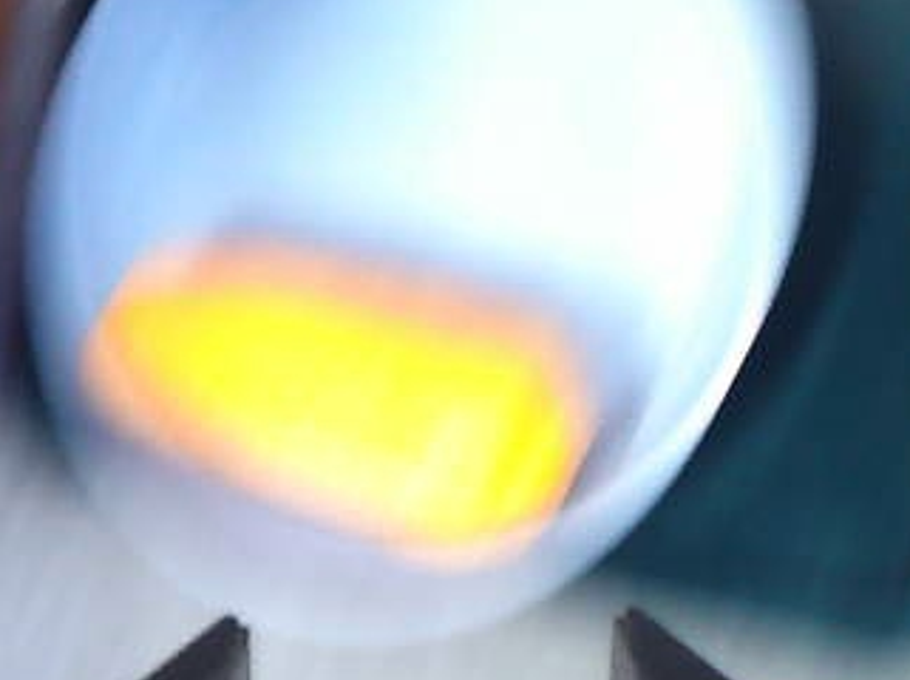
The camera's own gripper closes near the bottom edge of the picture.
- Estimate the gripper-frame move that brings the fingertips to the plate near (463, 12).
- Right 0.8 cm, up 3.5 cm, forward 22.0 cm
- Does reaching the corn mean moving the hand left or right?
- Left
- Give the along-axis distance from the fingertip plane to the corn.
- Roughly 14.8 cm
